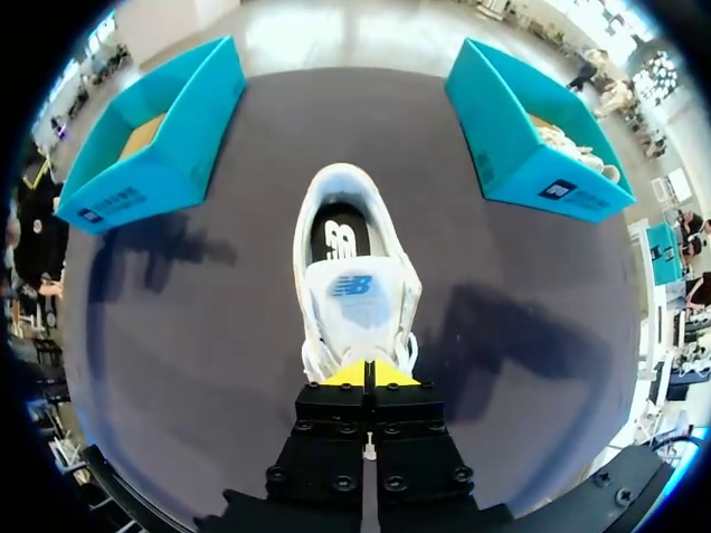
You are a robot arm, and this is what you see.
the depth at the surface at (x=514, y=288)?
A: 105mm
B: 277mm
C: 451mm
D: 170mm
B
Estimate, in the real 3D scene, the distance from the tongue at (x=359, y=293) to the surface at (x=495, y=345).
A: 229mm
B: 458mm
A
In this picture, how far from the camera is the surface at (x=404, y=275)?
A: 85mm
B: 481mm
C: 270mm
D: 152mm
D
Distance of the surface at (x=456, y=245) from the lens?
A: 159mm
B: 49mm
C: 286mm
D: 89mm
C
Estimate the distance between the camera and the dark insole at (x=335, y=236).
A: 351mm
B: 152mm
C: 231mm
C
